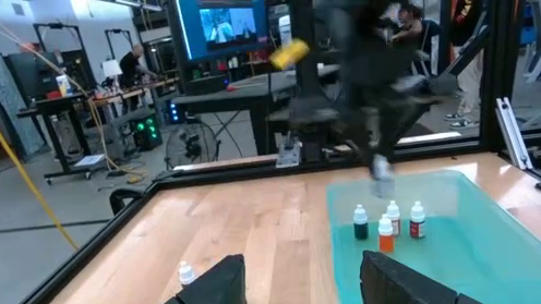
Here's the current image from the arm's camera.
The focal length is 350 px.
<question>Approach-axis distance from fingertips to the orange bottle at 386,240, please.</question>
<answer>Approximately 30.0 centimetres</answer>
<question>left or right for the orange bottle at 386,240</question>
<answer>Right</answer>
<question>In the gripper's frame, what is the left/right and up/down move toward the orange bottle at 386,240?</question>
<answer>Right by 13.8 centimetres, down by 14.2 centimetres</answer>
